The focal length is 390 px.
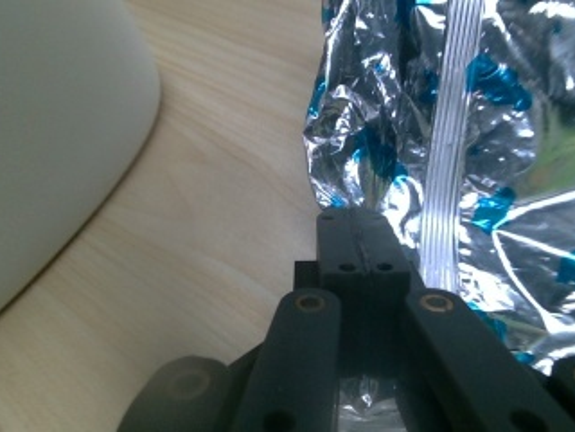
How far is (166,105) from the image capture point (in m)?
0.176

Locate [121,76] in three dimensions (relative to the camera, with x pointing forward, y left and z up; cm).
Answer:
(14.6, 6.0, 5.1)

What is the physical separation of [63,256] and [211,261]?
0.193 ft

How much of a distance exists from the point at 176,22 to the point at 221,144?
87mm

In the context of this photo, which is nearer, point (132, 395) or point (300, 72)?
point (132, 395)

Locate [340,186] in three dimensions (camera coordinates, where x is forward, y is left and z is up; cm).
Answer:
(11.5, -1.6, 0.9)

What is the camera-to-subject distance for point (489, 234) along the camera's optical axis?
0.092 metres

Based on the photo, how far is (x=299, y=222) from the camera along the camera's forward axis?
134mm

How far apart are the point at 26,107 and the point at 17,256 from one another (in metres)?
0.052

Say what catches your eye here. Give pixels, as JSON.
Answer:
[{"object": "crumpled foil wrapper", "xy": [509, 153]}]

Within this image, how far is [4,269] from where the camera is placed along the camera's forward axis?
0.450 ft

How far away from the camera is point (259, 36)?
0.183 metres

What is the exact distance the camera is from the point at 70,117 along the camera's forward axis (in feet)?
0.436

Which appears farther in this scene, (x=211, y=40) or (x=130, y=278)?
(x=211, y=40)

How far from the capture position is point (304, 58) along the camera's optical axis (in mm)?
170

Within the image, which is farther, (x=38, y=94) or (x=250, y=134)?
(x=250, y=134)

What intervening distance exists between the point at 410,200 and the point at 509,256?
2.9 centimetres

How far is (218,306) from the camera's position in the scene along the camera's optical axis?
0.128 metres
